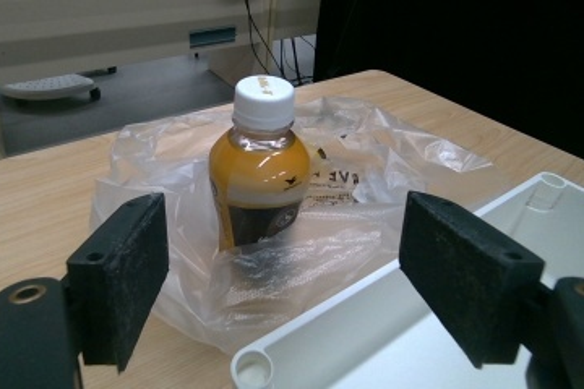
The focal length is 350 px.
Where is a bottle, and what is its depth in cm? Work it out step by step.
Location: (261, 162)
Endpoints: (247, 77), (269, 235)
Apparent size = sqrt((269 - 247)^2 + (235 - 77)^2) = 160 px
Actual size: about 8.5 cm
Depth = focal length * actual size / apparent size = 350 * 8.5 / 160 = 18.6 cm
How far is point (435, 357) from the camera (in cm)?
24.0
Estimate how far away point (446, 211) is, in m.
0.09
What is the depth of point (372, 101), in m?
0.55
